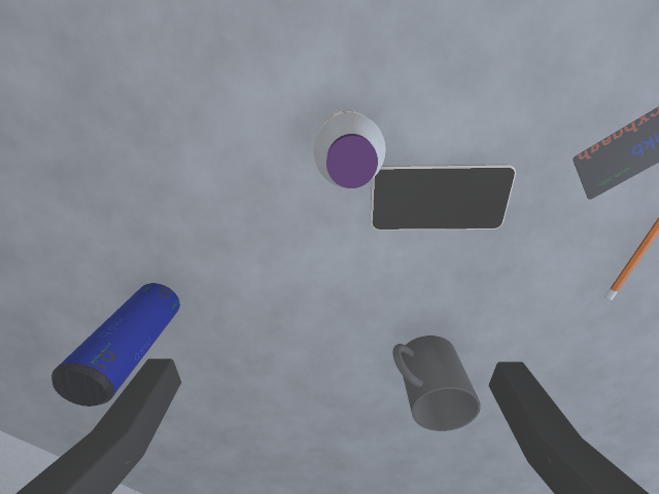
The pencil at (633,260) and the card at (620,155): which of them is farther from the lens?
The pencil
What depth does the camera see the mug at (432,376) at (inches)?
~13.5 inches
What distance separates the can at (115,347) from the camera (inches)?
~11.0 inches
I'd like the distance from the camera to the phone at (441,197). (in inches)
~12.1 inches
